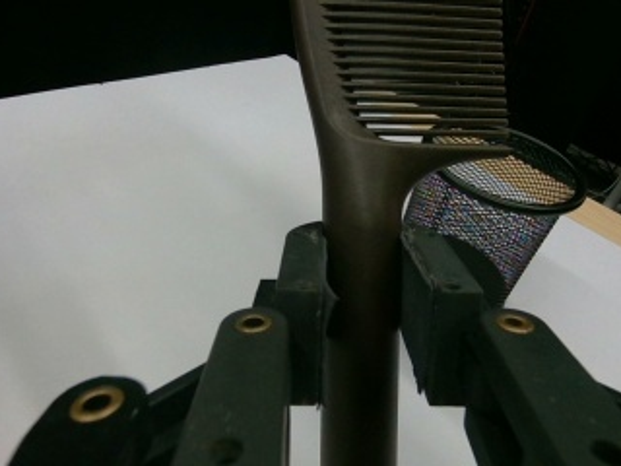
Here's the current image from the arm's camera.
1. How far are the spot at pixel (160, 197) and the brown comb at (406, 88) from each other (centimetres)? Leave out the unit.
26.9
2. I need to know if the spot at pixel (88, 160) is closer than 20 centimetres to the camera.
no
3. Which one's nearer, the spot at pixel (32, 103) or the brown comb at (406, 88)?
brown comb at (406, 88)
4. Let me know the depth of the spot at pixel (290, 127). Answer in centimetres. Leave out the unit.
42.7
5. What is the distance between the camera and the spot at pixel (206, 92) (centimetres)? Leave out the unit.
46.1
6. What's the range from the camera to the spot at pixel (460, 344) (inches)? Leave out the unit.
2.6
